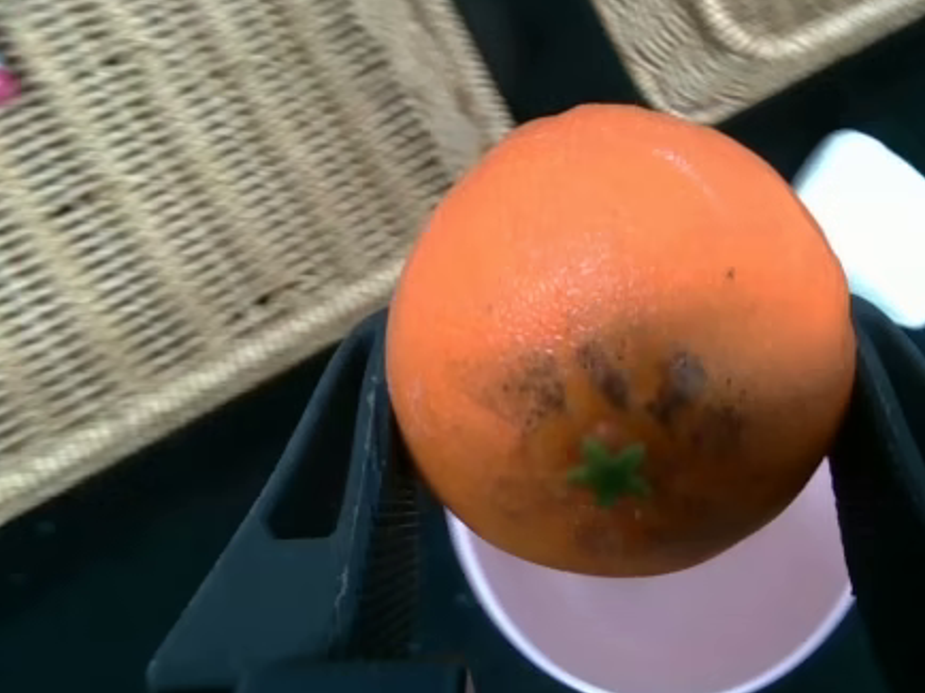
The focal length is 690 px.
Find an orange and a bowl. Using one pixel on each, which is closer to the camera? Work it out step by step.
Orange: pixel (621, 340), depth ≈ 7.9 cm
Bowl: pixel (668, 642), depth ≈ 22.2 cm
Compare the depths: 7.9 < 22.2
Closer: orange
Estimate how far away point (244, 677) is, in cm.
6.4
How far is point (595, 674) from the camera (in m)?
0.205
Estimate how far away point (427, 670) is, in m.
0.064
